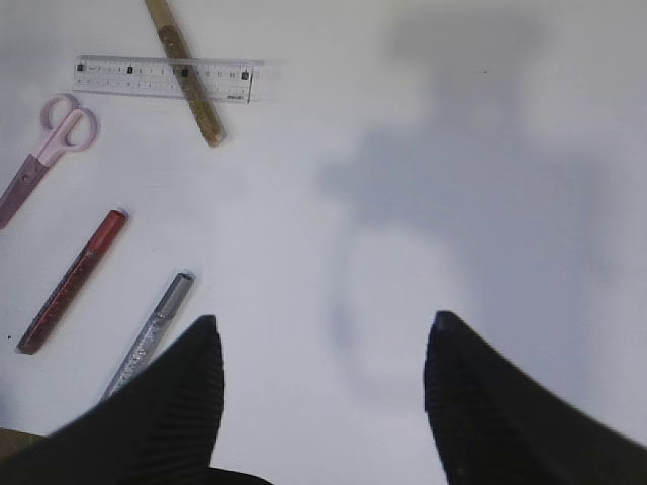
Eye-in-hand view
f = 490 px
What is the depth value of the spot at (14, 372)? Answer in a sentence. Answer: The distance from the camera to the spot at (14, 372) is 39 cm.
what is distance of the spot at (537, 412) to the camera
Answer in a sentence. Answer: The image puts the spot at (537, 412) at a depth of 8 cm.
Say which is nearer to the lens: the spot at (321, 448) or the spot at (16, 273). Answer in a sentence. Answer: Weighing the spot at (321, 448) against the spot at (16, 273) for camera distance, the nearer is the spot at (321, 448).
Please tell me whether the spot at (246, 88) or the spot at (536, 333) is farther from the camera. Answer in a sentence. Answer: Of the pair the spot at (246, 88) and the spot at (536, 333), the one farther out is the spot at (246, 88).
What's the camera depth reading for the spot at (317, 354)? Answer in a sentence. Answer: Relative to the camera, the spot at (317, 354) sits at a depth of 34 cm.
